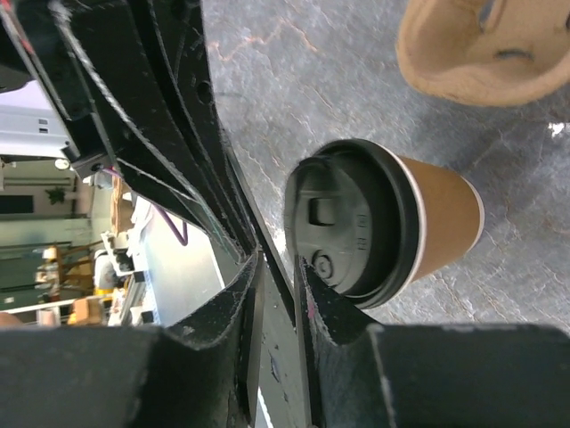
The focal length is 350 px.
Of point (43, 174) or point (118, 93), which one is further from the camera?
point (43, 174)

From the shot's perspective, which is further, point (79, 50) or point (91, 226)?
point (91, 226)

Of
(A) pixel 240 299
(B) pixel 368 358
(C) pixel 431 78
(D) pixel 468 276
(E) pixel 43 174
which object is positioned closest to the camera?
(B) pixel 368 358

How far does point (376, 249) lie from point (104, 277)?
13.120 feet

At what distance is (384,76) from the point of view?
27.5 cm

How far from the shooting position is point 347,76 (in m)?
0.306

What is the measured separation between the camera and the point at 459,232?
7.51 inches

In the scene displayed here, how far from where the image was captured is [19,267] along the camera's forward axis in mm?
4263

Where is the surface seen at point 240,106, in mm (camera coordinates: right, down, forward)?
(-56, -143, 459)

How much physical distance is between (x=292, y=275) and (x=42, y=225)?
5.373 metres

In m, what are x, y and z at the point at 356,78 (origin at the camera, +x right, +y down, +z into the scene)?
(0.063, -0.117, 0.298)

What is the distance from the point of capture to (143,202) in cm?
82.7

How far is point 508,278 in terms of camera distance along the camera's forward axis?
8.19 inches

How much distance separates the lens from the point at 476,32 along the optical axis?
0.212m

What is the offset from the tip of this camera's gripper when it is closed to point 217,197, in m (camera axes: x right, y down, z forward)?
(-0.029, -0.029, 0.014)

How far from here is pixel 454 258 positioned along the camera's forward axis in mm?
208

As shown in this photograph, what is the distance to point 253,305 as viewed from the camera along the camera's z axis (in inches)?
4.31

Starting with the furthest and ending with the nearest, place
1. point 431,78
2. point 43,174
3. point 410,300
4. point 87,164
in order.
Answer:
point 43,174 → point 410,300 → point 431,78 → point 87,164

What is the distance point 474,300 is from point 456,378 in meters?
0.226

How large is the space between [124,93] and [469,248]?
8.30 inches

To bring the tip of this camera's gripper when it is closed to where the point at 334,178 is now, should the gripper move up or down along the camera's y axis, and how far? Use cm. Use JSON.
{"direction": "up", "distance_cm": 3.8}

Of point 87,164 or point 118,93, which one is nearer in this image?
point 118,93

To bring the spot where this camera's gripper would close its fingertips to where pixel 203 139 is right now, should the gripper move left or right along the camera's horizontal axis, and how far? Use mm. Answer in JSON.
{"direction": "left", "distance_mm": 34}

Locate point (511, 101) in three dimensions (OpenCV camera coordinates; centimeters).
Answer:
(10.9, -5.4, 16.5)

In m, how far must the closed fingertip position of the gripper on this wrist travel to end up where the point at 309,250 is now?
0.043

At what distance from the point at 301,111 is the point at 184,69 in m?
0.230

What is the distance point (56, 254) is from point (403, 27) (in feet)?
17.189
